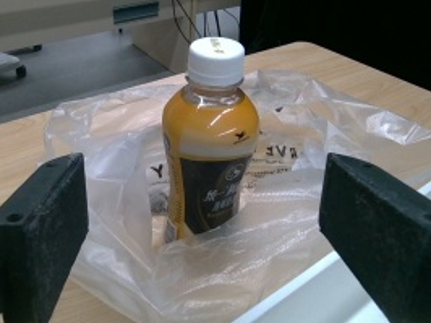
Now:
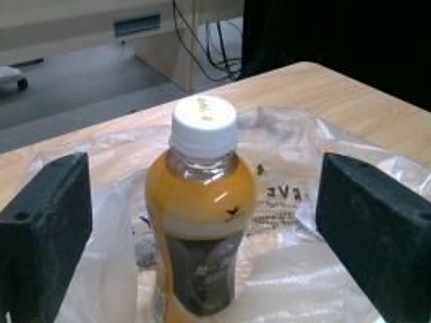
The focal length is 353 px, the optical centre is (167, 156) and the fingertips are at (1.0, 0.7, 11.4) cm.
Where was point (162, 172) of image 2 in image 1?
[179, 105]
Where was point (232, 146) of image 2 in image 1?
[241, 77]
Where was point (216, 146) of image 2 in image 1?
[227, 75]
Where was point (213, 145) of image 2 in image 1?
[224, 73]
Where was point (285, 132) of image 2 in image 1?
[283, 92]
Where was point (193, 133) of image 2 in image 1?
[207, 62]
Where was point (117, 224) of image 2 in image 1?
[132, 169]
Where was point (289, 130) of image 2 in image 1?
[286, 90]
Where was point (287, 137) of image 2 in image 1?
[285, 96]
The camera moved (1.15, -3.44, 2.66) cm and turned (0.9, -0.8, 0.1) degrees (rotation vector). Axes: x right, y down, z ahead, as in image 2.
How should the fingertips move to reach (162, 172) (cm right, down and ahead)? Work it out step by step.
Same point in image 1: (179, 105)
Lens distortion: small
Corrected for the turn = (179, 105) rotated by (-0.9, 0.8, -0.1) degrees = (184, 111)
Disparity in y = 111 - 172 = -61 px
Pixels from centre = 111 - 156 = -45 px
Depth = (focal length * move down - pixels from centre * move ahead) / disparity = (353 * (-3.44) - (-45) * 2.66) / (-61) = (-1214.32 - (-119.7)) / (-61) = -1094.62 / (-61) = 17.9 cm
Right of the camera = (x - centre x) * depth / focal length = (162 - 167) * 17.9 / 353 = -0.3 cm
Down from the camera = (y - centre y) * depth / focal length = (172 - 156) * 17.9 / 353 = 0.8 cm
From the fingertips = (right, down, depth) - fingertips = (-0.3, 0.8, 17.9) - (1.0, 0.7, 11.4) = (-1.3, 0.1, 6.5) cm
Would closing now pinch that exact spot? no
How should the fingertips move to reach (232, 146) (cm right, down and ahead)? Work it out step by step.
Same point in image 1: (241, 77)
Lens distortion: small
Corrected for the turn = (241, 77) rotated by (-0.9, 0.8, -0.1) degrees = (246, 82)
Disparity in y = 82 - 146 = -64 px
Pixels from centre = 82 - 156 = -74 px
Depth = (focal length * move down - pixels from centre * move ahead) / disparity = (353 * (-3.44) - (-74) * 2.66) / (-64) = (-1214.32 - (-196.84)) / (-64) = -1017.48 / (-64) = 15.9 cm
Right of the camera = (x - centre x) * depth / focal length = (232 - 167) * 15.9 / 353 = 2.9 cm
Down from the camera = (y - centre y) * depth / focal length = (146 - 156) * 15.9 / 353 = -0.5 cm
From the fingertips = (right, down, depth) - fingertips = (2.9, -0.5, 15.9) - (1.0, 0.7, 11.4) = (1.9, -1.2, 4.5) cm
Would closing now pinch that exact spot? no
